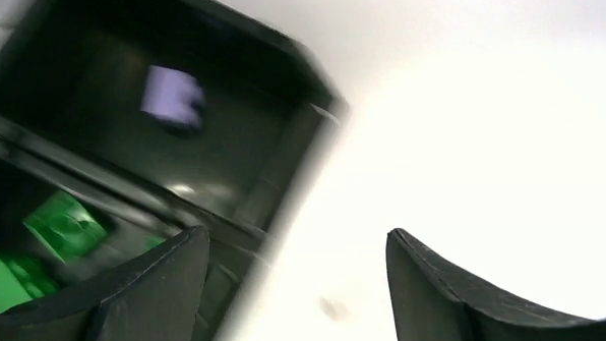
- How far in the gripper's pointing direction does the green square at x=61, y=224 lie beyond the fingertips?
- 0.058 m.
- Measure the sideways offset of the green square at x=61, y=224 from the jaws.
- Left 0.150 m.
